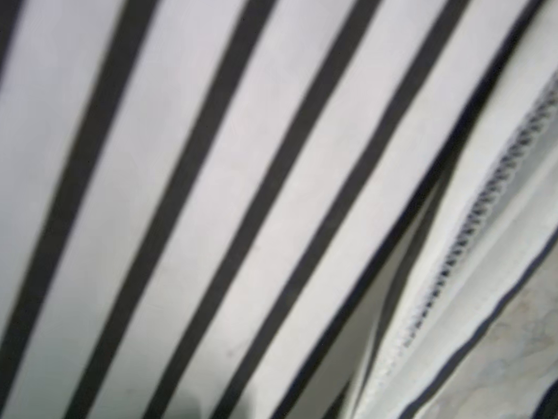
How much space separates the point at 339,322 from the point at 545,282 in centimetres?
7.6

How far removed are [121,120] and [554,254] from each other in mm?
135

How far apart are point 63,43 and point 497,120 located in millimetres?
98

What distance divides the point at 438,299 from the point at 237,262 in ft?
0.205

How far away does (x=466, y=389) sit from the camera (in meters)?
0.134

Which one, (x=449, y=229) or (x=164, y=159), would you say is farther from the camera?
(x=449, y=229)

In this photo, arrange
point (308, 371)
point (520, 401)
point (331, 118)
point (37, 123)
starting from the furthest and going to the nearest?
point (520, 401), point (308, 371), point (331, 118), point (37, 123)

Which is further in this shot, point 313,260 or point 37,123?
point 313,260

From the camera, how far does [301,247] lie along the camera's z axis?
9.0 cm

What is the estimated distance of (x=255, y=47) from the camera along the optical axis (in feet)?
0.237

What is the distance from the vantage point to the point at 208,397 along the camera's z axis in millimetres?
95

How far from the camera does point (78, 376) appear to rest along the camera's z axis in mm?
80

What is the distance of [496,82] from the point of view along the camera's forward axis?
94mm

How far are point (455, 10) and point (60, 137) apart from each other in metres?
0.085

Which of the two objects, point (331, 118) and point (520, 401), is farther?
point (520, 401)

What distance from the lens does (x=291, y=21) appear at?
73mm

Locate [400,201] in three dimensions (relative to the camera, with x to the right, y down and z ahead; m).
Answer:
(0.031, -0.001, 0.096)

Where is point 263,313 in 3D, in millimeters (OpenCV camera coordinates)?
(-5, 26, 92)

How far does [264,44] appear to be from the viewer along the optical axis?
0.072 metres

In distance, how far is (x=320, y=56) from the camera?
77 mm

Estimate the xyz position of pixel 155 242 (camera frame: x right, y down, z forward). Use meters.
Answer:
(-0.028, 0.007, 0.077)

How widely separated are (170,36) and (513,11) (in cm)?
7.7

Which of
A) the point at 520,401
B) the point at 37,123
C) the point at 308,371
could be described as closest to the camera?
the point at 37,123
